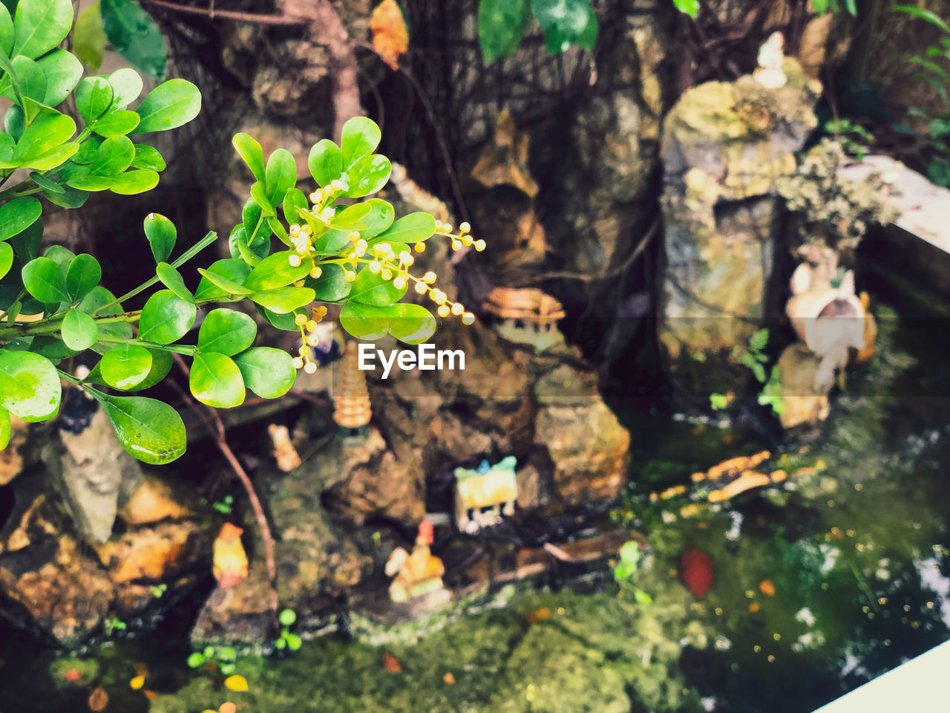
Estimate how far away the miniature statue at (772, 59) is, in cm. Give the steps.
Edges: (773, 32), (778, 88)
Real span: about 6.2 cm
Span in the image = sqrt((778 - 773)^2 + (88 - 32)^2) = 56 px
Focal length: about 780 px
Distance from the camera = focal length * real span / span in the image = 780 * 6.2 / 56 = 86.4 cm
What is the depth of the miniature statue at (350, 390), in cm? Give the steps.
Edges: (352, 340), (352, 429)
Real span: about 8.2 cm
Span in the image = 429 - 340 = 89 px
Distance from the camera = focal length * real span / span in the image = 780 * 8.2 / 89 = 71.9 cm
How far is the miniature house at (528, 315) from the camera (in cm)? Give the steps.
Edges: (482, 305), (563, 335)
Real span: about 9.6 cm
Span in the image = sqrt((563 - 482)^2 + (335 - 305)^2) = 86 px
Distance from the camera = focal length * real span / span in the image = 780 * 9.6 / 86 = 87.1 cm
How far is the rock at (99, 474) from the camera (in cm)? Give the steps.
Edges: (57, 430), (113, 524)
Real span: about 9.5 cm
Span in the image = sqrt((113 - 57)^2 + (524 - 430)^2) = 109 px
Distance from the camera = focal length * real span / span in the image = 780 * 9.5 / 109 = 68.0 cm
